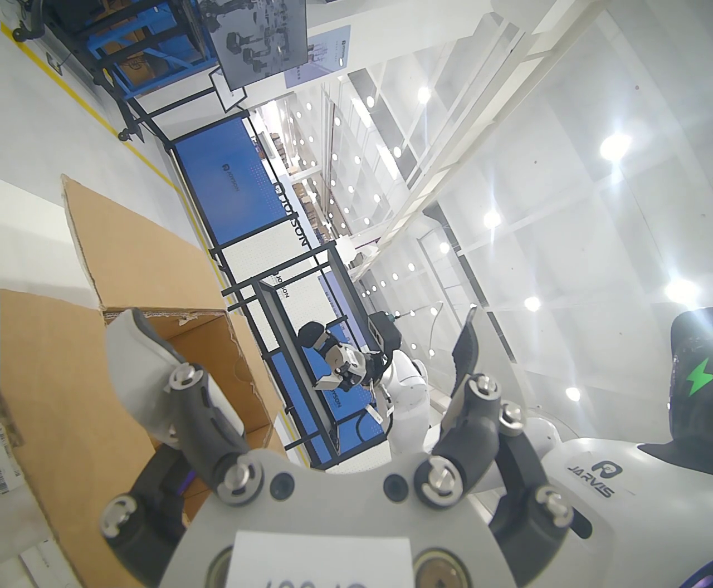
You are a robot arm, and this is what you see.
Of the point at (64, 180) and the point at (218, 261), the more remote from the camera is the point at (218, 261).
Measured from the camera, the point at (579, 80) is three hundred centimetres away.
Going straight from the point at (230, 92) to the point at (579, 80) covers four hundred sixteen centimetres.
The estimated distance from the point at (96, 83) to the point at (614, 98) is five hundred thirty-two centimetres.
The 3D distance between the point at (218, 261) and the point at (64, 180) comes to three hundred thirty-five centimetres.
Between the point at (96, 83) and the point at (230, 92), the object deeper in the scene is the point at (230, 92).
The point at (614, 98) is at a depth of two hundred seventy-nine centimetres.
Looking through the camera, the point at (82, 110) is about one hundred sixty-eight centimetres away.
